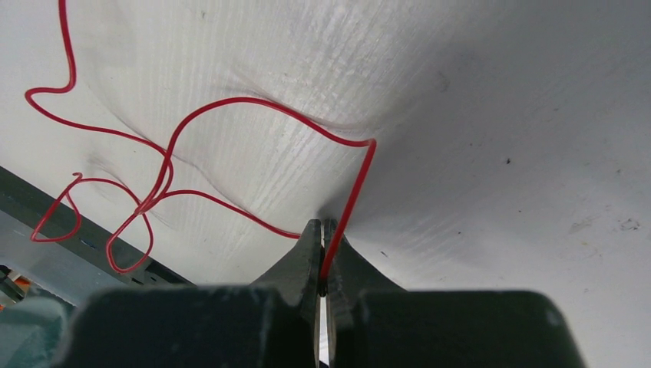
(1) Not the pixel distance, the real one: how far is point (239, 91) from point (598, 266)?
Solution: approx. 5.4in
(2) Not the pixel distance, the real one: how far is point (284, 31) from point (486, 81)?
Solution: approx. 2.3in
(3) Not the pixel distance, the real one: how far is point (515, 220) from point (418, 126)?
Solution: approx. 1.9in
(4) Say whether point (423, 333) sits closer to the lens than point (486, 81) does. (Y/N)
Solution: Y
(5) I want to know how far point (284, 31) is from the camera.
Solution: approx. 3.8in
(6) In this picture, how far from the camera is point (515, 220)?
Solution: approx. 4.3in
